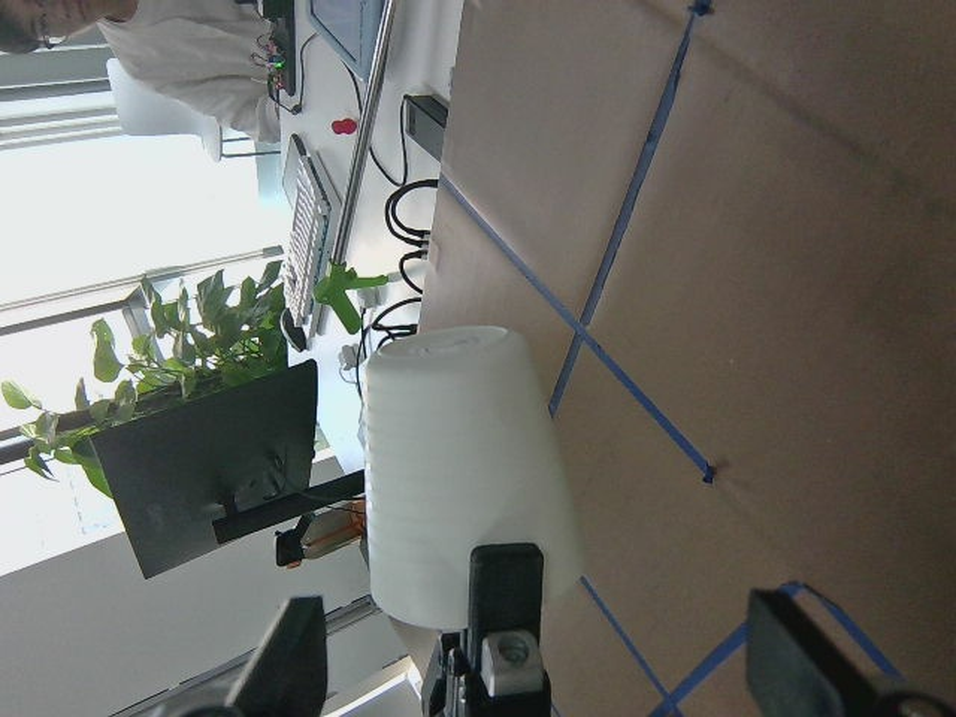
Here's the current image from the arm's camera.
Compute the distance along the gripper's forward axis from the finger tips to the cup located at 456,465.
5.4 cm
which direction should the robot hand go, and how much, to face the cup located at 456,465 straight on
2.0 cm to the left and 1.9 cm up
